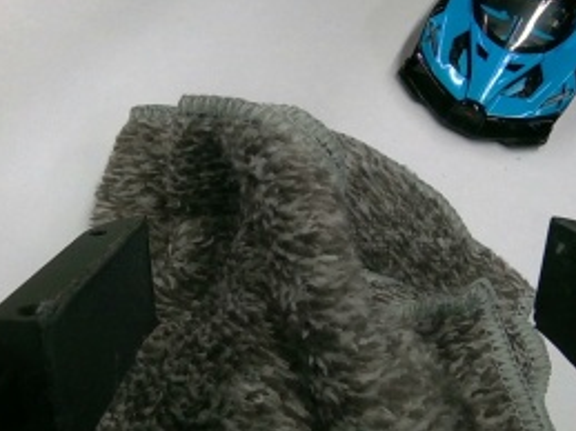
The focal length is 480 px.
Seen from the camera, the spot at pixel (61, 429) lies at a depth of 6cm.
Between the spot at pixel (352, 321) and the spot at pixel (103, 167), the object deeper in the scene is the spot at pixel (103, 167).
The camera is separated from the spot at pixel (50, 372) by 6cm.
The direct distance between the spot at pixel (352, 321) and the spot at pixel (259, 365) works out to 2cm.
The image puts the spot at pixel (545, 383) at a depth of 12cm.
Looking at the spot at pixel (259, 365) and the spot at pixel (443, 47), what sits nearer the lens is the spot at pixel (259, 365).
Going straight from the spot at pixel (61, 429) to the spot at pixel (545, 383) covers 12cm.
